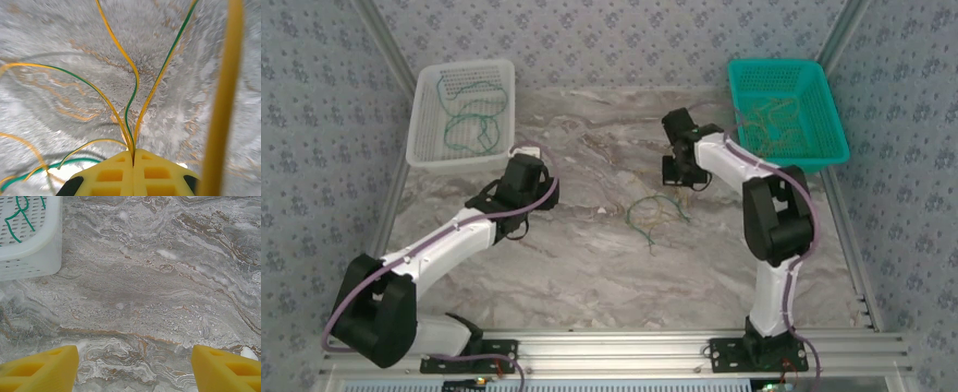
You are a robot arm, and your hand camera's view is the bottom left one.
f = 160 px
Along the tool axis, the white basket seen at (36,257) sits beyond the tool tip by 10 cm.
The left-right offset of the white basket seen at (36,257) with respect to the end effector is 10 cm left.
